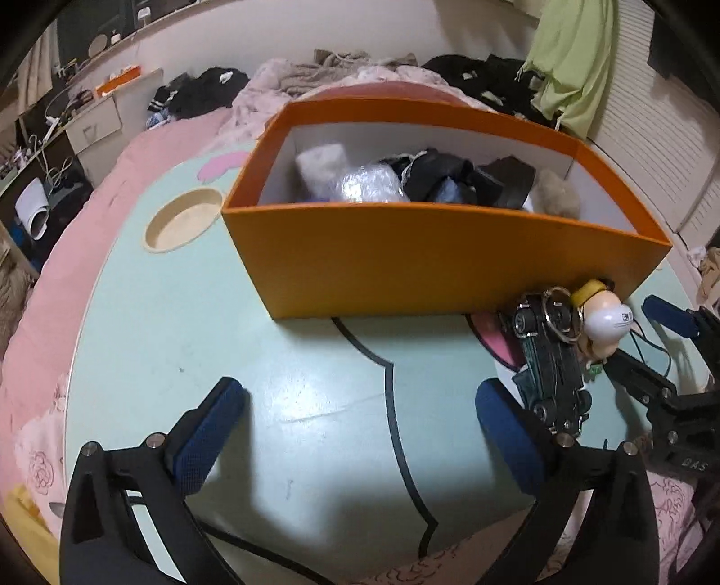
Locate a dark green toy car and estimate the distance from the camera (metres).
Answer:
(551, 360), 0.098 metres

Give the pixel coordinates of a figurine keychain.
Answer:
[603, 320]

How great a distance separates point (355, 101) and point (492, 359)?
0.596ft

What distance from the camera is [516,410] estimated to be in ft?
0.258

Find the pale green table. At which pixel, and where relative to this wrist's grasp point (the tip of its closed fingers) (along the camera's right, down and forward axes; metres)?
(225, 342), offset (-0.066, -0.014, -0.004)

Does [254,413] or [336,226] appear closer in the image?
[336,226]

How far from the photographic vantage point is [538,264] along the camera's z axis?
9.9cm

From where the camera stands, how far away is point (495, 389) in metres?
0.093

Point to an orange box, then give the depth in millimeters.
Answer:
(405, 266), 102 millimeters

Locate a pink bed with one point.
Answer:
(45, 315)

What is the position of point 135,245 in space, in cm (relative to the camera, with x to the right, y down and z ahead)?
(-18.4, -4.6, 17.1)

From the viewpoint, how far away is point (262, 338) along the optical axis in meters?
0.129

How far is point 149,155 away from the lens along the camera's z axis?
627 mm

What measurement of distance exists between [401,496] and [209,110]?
4.284 ft

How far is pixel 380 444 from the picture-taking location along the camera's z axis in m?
0.102

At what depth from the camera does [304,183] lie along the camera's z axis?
0.164m

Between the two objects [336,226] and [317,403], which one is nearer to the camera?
[336,226]

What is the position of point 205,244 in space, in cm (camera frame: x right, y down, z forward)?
(-10.4, -3.9, 16.6)

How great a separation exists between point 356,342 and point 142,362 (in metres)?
0.121

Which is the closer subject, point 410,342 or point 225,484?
point 225,484

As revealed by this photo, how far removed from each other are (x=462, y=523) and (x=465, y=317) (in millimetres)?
99

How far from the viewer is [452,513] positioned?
0.084m
